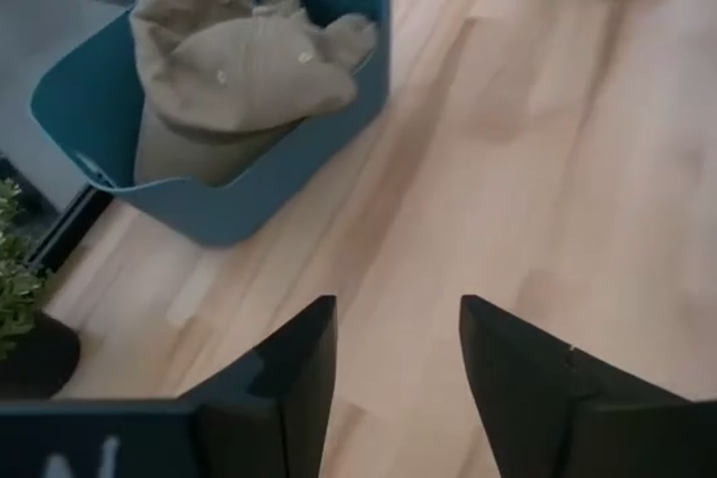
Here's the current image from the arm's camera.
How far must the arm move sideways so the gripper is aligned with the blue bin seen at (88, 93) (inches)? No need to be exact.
left: 10
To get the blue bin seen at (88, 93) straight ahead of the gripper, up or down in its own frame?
up
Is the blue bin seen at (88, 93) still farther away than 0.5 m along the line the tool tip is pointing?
no
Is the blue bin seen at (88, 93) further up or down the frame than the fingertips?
up
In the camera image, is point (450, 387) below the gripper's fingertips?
yes
